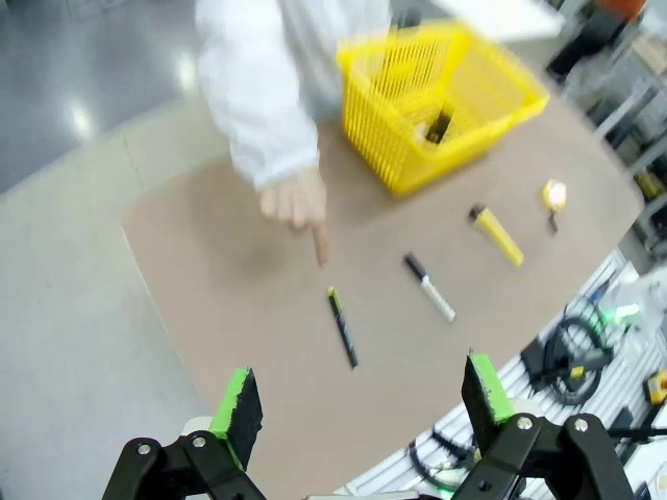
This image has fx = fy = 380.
<question>Estimate the true distance between the spot at (342, 423) and the spot at (346, 427). Answer in m. Round it.</question>
<answer>The spot at (342, 423) and the spot at (346, 427) are 0.01m apart.</answer>
<question>Judge whether the spot at (346, 427) lies more than 0.3m away from the camera.</question>
<answer>Yes.</answer>
<question>Check whether the distance from the camera to the spot at (28, 386) is below 0.7m.</question>
<answer>No.</answer>
<question>distance from camera to the spot at (342, 423) in m? Round it.</question>
<answer>The picture puts the spot at (342, 423) at a depth of 0.53m.</answer>
<question>distance the spot at (28, 386) and the spot at (192, 343)
Answer in m. Round it.</question>
<answer>The straight-line distance between the spot at (28, 386) and the spot at (192, 343) is 1.31m.</answer>
<question>Could you tell me how far apart the spot at (606, 325) and the spot at (517, 341) really are in m? Round it.</question>
<answer>Measured point to point, the spot at (606, 325) and the spot at (517, 341) are 0.44m apart.</answer>
<question>Find which of the spot at (566, 320) and the spot at (192, 343) lies farther from the camera.</question>
<answer>In this photo, of the spot at (566, 320) and the spot at (192, 343), the more distant one is the spot at (566, 320).</answer>
<question>In this picture, how far from the camera is the spot at (517, 341) in m? Round it.</question>
<answer>From the lens, the spot at (517, 341) is about 0.62m away.</answer>
